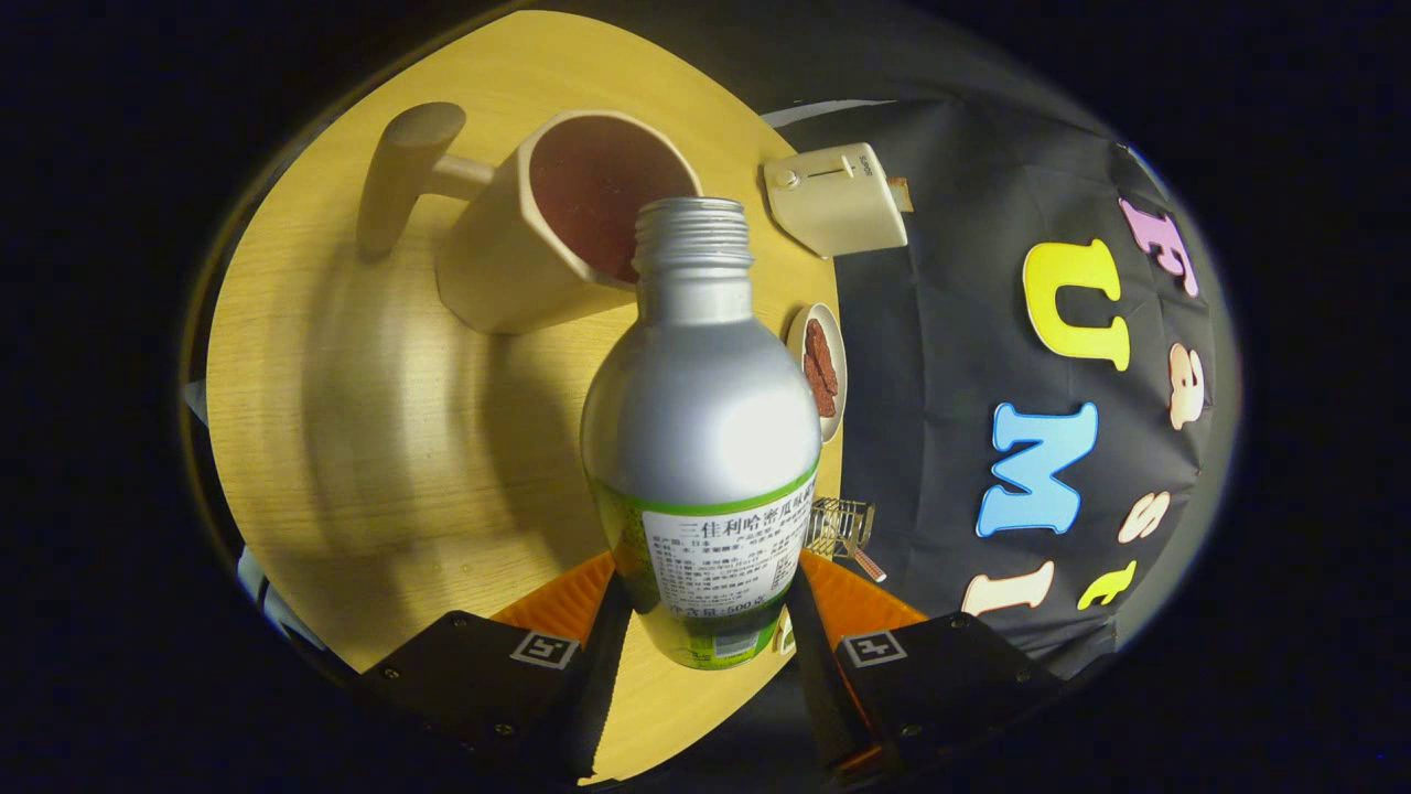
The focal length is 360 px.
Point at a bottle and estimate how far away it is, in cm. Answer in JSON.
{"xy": [702, 442], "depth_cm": 7.1}
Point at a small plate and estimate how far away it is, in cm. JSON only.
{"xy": [830, 334], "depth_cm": 52.4}
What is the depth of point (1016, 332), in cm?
52.7
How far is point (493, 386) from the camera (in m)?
0.185
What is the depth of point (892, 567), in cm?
70.3
